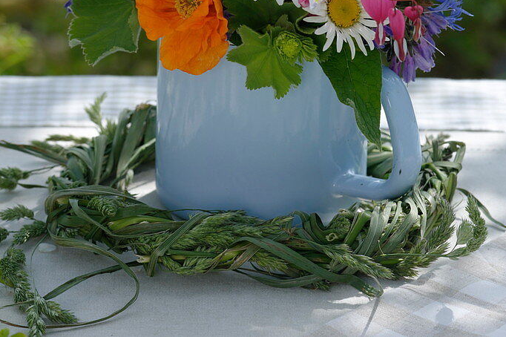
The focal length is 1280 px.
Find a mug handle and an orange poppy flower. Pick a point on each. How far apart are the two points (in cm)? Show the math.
Mug handle: pixel (400, 147), depth ≈ 55.7 cm
Orange poppy flower: pixel (182, 10), depth ≈ 53.5 cm
Gap across the image ≈ 11.1 cm
Depth gap = 55.7 - 53.5 = 2.2 cm
Straight-line distance = √(gap across the image² + depth gap²) = √(11.1² + 2.2²) = 11.3 cm
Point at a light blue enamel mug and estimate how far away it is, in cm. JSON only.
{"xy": [273, 144], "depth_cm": 57.0}
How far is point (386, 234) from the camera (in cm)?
56.3
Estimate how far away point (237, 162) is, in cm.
57.4
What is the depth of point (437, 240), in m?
0.56
